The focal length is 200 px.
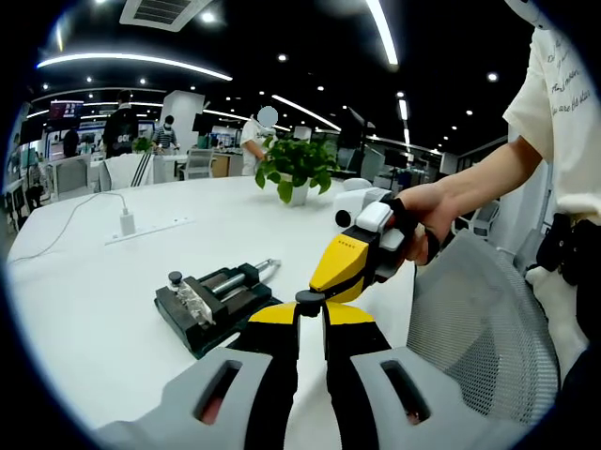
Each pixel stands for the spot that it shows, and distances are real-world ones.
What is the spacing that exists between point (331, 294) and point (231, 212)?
571 millimetres

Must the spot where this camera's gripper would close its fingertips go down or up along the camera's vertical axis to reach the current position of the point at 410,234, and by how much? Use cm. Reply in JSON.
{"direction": "up", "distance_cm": 4.0}

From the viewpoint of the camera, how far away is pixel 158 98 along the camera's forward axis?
3.658 metres

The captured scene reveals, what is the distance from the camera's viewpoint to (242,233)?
1.600 ft

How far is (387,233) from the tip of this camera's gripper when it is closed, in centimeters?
9.8

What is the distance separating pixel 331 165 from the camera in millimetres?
789

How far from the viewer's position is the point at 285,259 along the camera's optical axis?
405 mm

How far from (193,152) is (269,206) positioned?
2.574 metres

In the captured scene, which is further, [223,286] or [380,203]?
[223,286]

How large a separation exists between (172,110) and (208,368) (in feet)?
19.318

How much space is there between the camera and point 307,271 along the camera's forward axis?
0.374 m

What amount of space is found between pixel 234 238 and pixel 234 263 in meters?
0.111

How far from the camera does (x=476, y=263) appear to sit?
23.4cm

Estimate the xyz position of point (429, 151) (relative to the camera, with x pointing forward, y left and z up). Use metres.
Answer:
(4.974, -3.674, 2.014)

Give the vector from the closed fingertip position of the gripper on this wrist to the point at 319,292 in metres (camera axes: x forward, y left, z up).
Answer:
(0.003, -0.004, 0.011)

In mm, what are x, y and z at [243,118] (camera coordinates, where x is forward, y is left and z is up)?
(5422, 2019, 3101)

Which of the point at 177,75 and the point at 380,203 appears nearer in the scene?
the point at 380,203

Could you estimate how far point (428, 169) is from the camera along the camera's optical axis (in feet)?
15.954

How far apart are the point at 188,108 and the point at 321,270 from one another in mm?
5872

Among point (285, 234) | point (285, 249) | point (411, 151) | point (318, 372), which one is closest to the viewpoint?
point (318, 372)

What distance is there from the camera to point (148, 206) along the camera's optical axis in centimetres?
53.0

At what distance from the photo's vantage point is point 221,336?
187 mm

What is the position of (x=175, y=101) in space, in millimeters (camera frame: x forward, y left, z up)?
(3722, 3551, 3097)

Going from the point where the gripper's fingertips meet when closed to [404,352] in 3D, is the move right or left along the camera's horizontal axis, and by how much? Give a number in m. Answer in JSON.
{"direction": "right", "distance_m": 0.030}

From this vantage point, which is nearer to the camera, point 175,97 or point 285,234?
point 285,234

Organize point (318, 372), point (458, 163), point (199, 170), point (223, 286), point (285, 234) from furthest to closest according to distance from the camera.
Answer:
1. point (458, 163)
2. point (199, 170)
3. point (285, 234)
4. point (223, 286)
5. point (318, 372)

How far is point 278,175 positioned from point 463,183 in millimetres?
656
